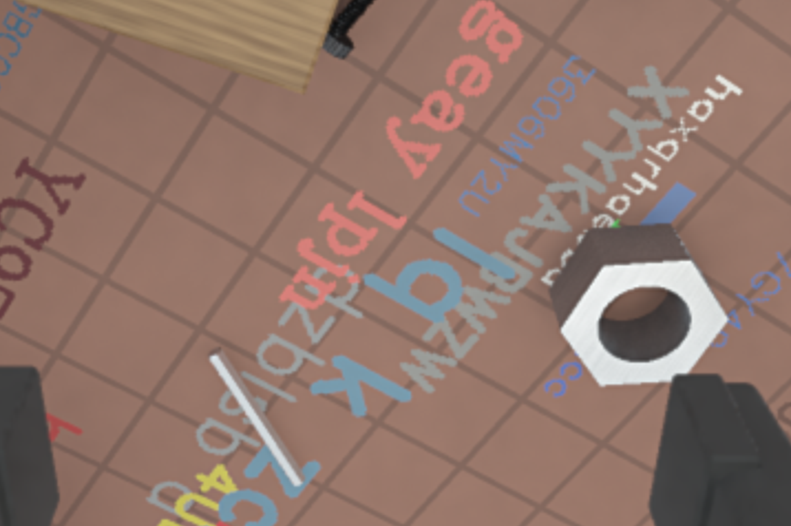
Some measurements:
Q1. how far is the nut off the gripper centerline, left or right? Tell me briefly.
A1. 8 centimeters right, more or less.

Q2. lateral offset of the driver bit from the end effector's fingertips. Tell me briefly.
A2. 3 centimeters left to line up with the driver bit.

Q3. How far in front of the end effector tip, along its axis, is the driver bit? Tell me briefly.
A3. Still 15 centimeters.

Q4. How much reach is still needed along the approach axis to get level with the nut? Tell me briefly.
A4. Looks like 15 centimeters.

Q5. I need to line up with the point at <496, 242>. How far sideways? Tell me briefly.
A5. Maybe 4 centimeters right.

